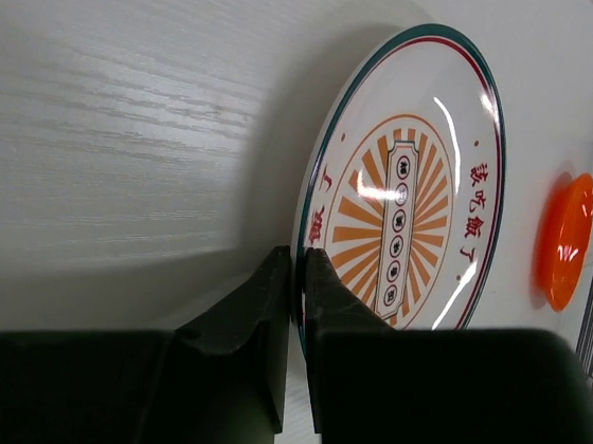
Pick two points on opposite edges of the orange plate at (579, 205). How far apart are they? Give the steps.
Actual size ≈ 13.1 cm
Opposite edges: (549, 302), (580, 176)
Apparent size = √((580 − 549)² + (302 − 176)²) = 130 px
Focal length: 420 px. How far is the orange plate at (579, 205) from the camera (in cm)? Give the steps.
Distance from the camera = focal length × actual size / apparent size = 420 × 13.1 / 130 = 42.3 cm
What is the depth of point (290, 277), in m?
0.131
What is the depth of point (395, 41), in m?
0.161
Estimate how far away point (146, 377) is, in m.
0.032
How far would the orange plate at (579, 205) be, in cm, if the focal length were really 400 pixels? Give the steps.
Distance from the camera = focal length × actual size / apparent size = 400 × 13.1 / 130 = 40.3 cm
